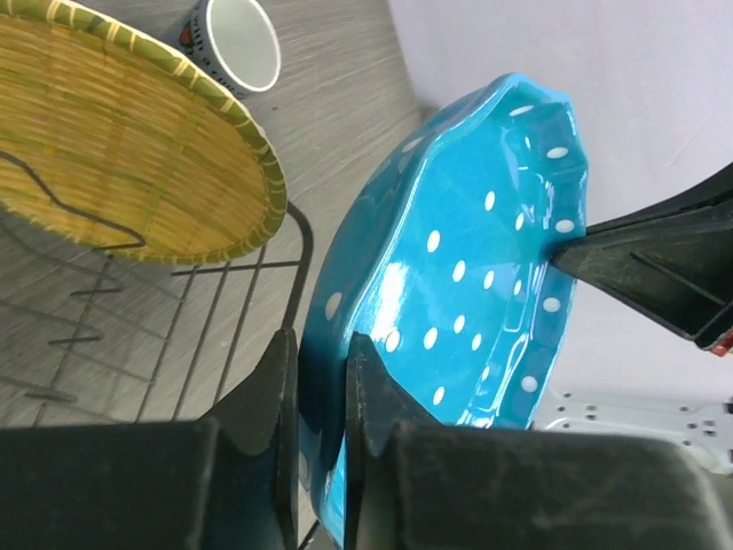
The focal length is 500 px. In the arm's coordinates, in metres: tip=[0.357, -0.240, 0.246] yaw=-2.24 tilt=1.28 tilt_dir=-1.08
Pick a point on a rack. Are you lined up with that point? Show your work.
Rack: pixel (222, 334)
Where the gripper would land if lowered straight down: (8, 355)
Error right in the picture ≈ 0.159 m
Error up in the picture ≈ 0.023 m
Picture right, in the arm's axes = (cos(yaw), sin(yaw)) = (cos(-2.24), sin(-2.24)) = (-0.620, -0.784)
Picture up, in the arm's axes = (-sin(yaw), cos(yaw)) = (0.784, -0.620)
Move = error right × picture right + error up × picture up = 0.159 × (-0.620, -0.784) + 0.023 × (0.784, -0.620) = (-0.081, -0.139) m
Goal = tip + move = (0.357, -0.240) + (-0.081, -0.139) = (0.276, -0.379) m
Distance to move = √((-0.081)² + (-0.139)²) = 0.161 m
Lined up (within 0.02 m)? 0.161 ≥ 0.02, so no
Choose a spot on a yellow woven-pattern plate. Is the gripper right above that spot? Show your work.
Yellow woven-pattern plate: pixel (71, 125)
Where the gripper would land if lowered straight down: (8, 355)
Error right in the picture ≈ -0.022 m, ignoring height (the point only appears right of the landing spot because of the viewpoint)
Error up in the picture ≈ 0.102 m
Picture right, in the arm's axes = (cos(yaw), sin(yaw)) = (cos(-2.24), sin(-2.24)) = (-0.620, -0.784)
Picture up, in the arm's axes = (-sin(yaw), cos(yaw)) = (0.784, -0.620)
Move = error right × picture right + error up × picture up = -0.022 × (-0.620, -0.784) + 0.102 × (0.784, -0.620) = (0.094, -0.046) m
Goal = tip + move = (0.357, -0.240) + (0.094, -0.046) = (0.451, -0.286) m
Distance to move = √(0.094² + (-0.046)²) = 0.105 m
Lined up (within 0.02 m)? 0.105 ≥ 0.02, so no
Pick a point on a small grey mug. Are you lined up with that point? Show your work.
Small grey mug: pixel (238, 41)
Where the gripper would land if lowered straight down: (8, 355)
Error right in the picture ≈ 0.099 m
Error up in the picture ≈ 0.230 m
Picture right, in the arm's axes = (cos(yaw), sin(yaw)) = (cos(-2.24), sin(-2.24)) = (-0.620, -0.784)
Picture up, in the arm's axes = (-sin(yaw), cos(yaw)) = (0.784, -0.620)
Move = error right × picture right + error up × picture up = 0.099 × (-0.620, -0.784) + 0.230 × (0.784, -0.620) = (0.119, -0.220) m
Goal = tip + move = (0.357, -0.240) + (0.119, -0.220) = (0.476, -0.460) m
Distance to move = √(0.119² + (-0.220)²) = 0.250 m
Lined up (within 0.02 m)? 0.250 ≥ 0.02, so no
